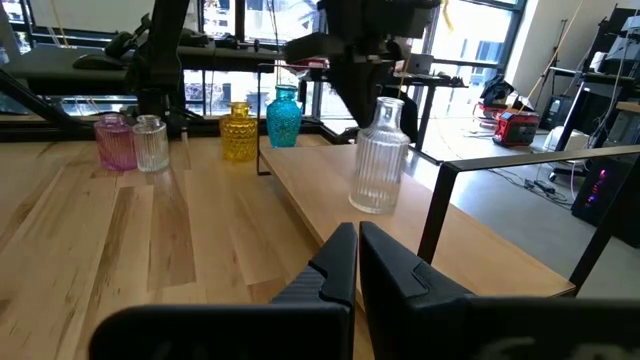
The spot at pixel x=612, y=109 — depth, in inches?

Around 105.4 inches.

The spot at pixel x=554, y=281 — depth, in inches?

Around 11.8 inches.

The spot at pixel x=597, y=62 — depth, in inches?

Around 116.3 inches.

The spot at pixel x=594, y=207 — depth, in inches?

Around 93.1 inches.

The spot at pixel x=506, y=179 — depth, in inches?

Around 119.9 inches.

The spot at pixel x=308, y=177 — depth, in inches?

Around 18.0 inches.

